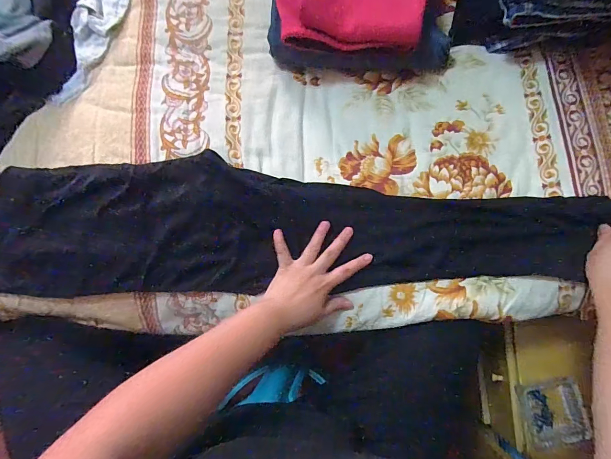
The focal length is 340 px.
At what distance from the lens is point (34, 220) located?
21.70 inches

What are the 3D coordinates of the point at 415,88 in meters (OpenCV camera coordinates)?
(0.174, -0.221, 0.524)

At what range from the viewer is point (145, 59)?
585 mm

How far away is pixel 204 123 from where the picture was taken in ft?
1.81

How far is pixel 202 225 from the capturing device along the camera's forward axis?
507 millimetres

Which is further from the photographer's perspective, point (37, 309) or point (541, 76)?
point (37, 309)

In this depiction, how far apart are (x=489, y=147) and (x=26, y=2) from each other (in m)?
0.76

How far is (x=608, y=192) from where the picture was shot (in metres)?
0.43

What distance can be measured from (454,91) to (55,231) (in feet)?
2.08

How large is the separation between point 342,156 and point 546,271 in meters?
0.33

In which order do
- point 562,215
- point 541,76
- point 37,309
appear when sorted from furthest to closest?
point 37,309 > point 541,76 > point 562,215

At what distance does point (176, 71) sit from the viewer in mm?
573

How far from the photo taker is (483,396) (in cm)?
73.5

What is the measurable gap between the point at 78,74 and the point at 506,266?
732 millimetres

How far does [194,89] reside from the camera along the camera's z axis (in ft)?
1.85

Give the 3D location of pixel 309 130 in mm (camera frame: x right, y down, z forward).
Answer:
(9, -153, 534)

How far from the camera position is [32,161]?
57.5 centimetres

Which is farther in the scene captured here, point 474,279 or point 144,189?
point 144,189

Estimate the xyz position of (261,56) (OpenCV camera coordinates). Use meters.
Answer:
(-0.069, -0.280, 0.568)

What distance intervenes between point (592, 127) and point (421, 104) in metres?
0.25

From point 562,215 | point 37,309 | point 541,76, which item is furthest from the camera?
point 37,309

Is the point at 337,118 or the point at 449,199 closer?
the point at 449,199

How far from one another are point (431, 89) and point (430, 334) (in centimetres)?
40.2
